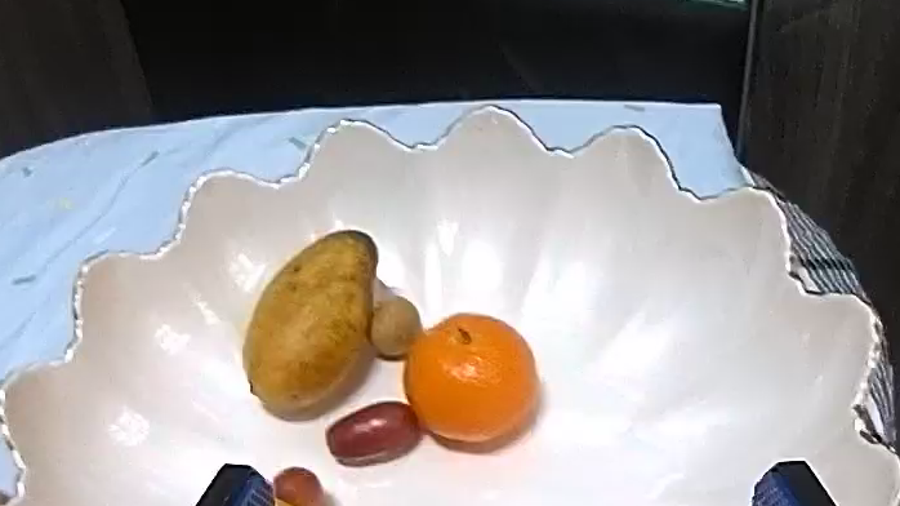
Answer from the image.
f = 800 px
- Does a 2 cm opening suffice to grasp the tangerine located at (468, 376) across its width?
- no
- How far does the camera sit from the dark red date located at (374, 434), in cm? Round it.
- About 27 cm.
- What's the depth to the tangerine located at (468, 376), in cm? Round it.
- The depth is 26 cm.
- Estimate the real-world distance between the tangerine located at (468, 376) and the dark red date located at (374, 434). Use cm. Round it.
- Just about 4 cm.
